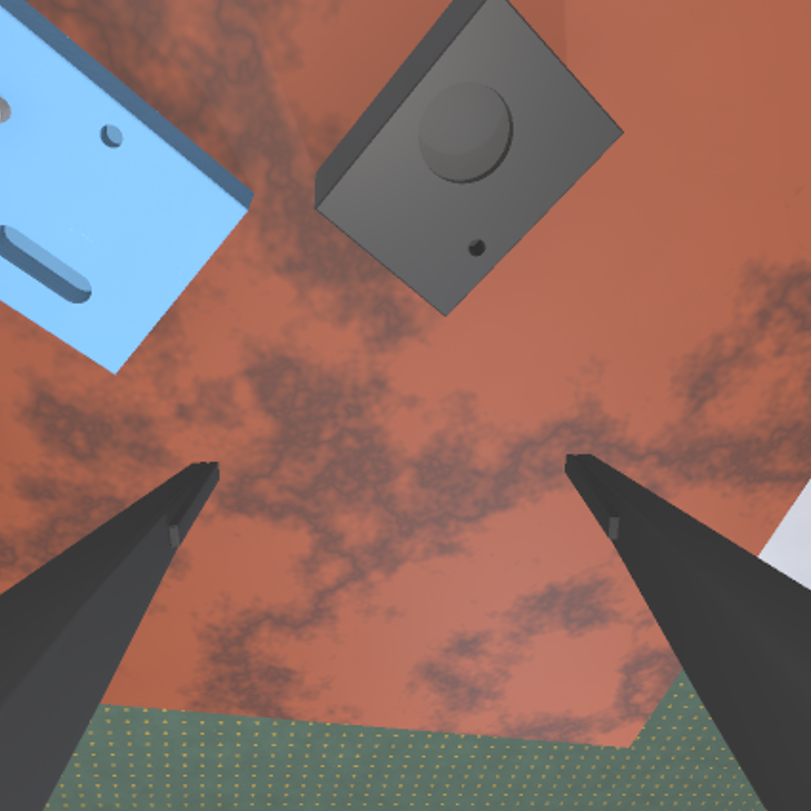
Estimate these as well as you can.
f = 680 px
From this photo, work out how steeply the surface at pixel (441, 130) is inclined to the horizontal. 0°
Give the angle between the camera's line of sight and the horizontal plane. 59°
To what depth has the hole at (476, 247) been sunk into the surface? 0.9 cm
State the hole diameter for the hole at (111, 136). 0.6 cm
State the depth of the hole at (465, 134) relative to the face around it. 0.4 cm
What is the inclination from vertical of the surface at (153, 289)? 90°
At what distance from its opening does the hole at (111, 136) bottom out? 0.6 cm
